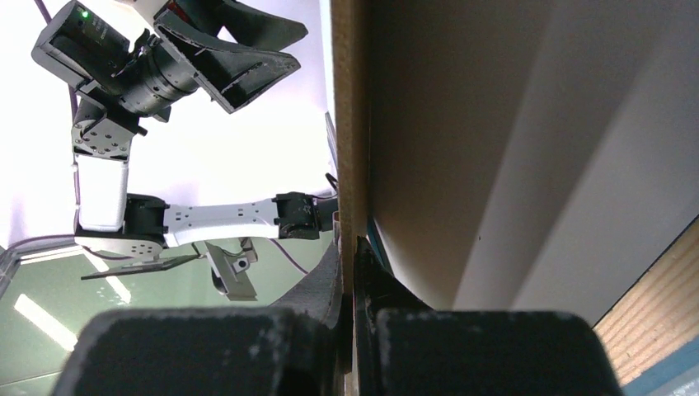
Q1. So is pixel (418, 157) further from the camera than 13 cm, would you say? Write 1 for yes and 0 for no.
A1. 1

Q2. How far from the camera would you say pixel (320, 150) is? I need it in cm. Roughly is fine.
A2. approx. 99 cm

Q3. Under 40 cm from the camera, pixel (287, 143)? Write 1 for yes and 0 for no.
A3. 0

